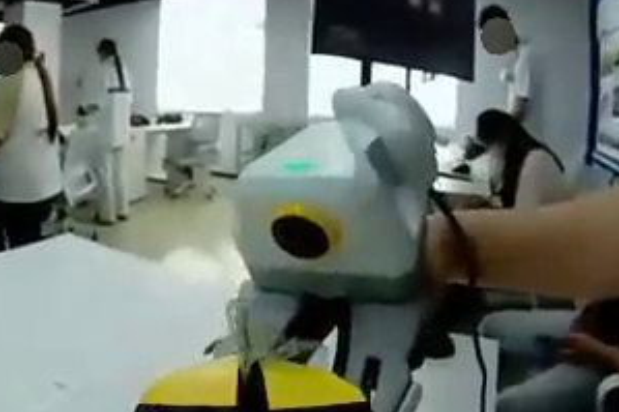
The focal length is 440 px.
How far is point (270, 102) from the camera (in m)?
5.442
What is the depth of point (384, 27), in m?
0.877
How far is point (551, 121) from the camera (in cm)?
373.3
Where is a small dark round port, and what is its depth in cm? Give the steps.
Location: (295, 234)
Opposite edges: (274, 238), (330, 238)
Size in the image = 330 - 274 = 56 px
True size ≈ 2.2 cm
Distance from the camera = focal length * true size / size in the image = 440 * 2.2 / 56 = 17.3 cm
